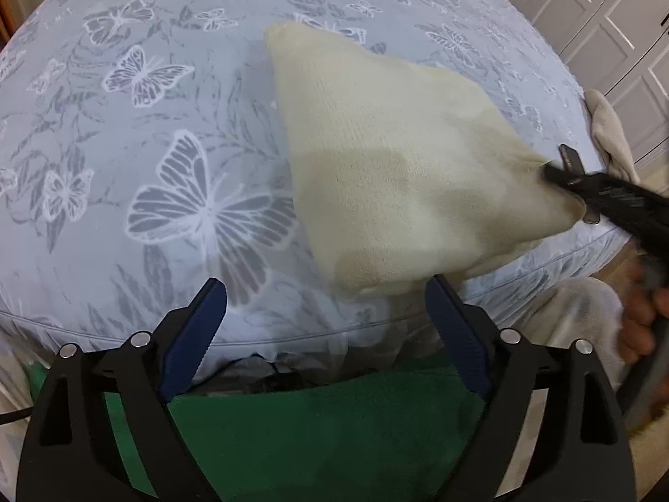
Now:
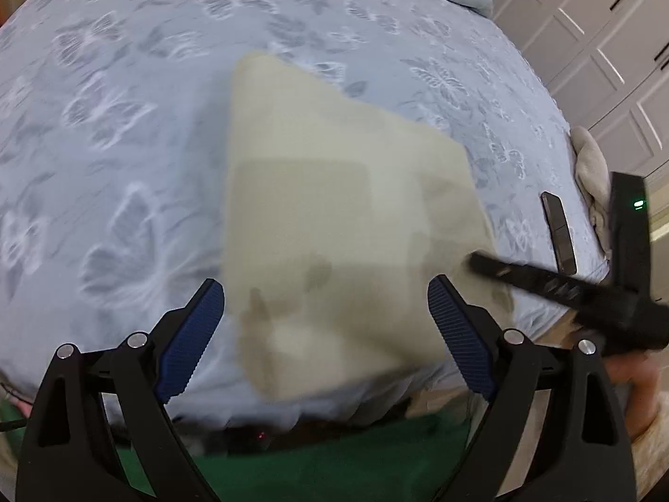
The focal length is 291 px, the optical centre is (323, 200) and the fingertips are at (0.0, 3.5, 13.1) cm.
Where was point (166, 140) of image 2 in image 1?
[208, 94]
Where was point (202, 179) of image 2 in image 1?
[247, 123]
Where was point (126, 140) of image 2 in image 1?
[170, 96]
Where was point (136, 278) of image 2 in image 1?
[186, 213]
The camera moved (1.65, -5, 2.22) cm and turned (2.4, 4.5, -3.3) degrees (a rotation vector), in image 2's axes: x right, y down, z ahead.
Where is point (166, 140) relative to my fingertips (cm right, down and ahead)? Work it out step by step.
Match in image 1: (208, 94)
Lens distortion: too large to triangulate
Estimated depth ~ 25.0 cm
Right of the camera ~ -15.3 cm
Down from the camera ~ -5.8 cm
From the fingertips = (right, down, depth) - fingertips = (-15.3, -5.8, 25.0) - (0.0, 3.5, 13.1) = (-15.3, -9.3, 11.9) cm
Would closing now pinch that exact spot? no
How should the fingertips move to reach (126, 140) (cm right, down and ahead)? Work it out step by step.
Match in image 1: (170, 96)
Lens distortion: too large to triangulate
Estimated depth ~ 23.4 cm
Right of the camera ~ -19.5 cm
Down from the camera ~ -5.9 cm
From the fingertips = (right, down, depth) - fingertips = (-19.5, -5.9, 23.4) - (0.0, 3.5, 13.1) = (-19.5, -9.4, 10.3) cm
Would closing now pinch that exact spot? no
